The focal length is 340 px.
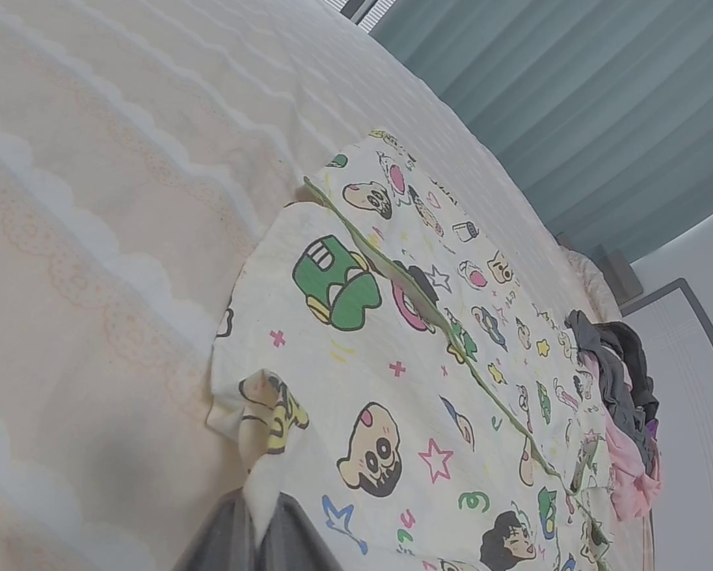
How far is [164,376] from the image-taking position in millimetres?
96

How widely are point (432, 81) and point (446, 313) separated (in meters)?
1.481

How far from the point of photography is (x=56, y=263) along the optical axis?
87 millimetres

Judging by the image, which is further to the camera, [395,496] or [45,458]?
[395,496]

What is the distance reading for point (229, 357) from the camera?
11.7 cm

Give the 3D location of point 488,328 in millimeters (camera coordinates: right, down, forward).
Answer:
(132, 40, 338)

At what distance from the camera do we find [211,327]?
0.119 metres

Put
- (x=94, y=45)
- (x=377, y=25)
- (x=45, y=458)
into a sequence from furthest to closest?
(x=377, y=25)
(x=94, y=45)
(x=45, y=458)

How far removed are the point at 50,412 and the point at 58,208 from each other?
0.080 metres

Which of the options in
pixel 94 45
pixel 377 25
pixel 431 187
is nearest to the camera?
pixel 94 45

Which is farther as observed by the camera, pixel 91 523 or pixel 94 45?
pixel 94 45

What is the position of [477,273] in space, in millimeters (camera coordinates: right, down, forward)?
(136, -14, 388)

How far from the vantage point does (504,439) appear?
0.256 meters

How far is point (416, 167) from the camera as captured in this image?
0.413 metres

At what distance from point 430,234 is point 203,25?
0.320m

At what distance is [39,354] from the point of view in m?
0.071

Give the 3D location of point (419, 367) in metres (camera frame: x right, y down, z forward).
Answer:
(0.038, 0.048, 0.202)

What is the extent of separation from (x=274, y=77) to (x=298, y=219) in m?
0.211

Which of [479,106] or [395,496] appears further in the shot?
[479,106]

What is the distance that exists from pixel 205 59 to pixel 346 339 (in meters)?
0.259

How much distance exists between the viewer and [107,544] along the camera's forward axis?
62 mm

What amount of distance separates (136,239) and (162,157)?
61 millimetres

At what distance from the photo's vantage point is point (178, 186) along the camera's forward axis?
14.6cm
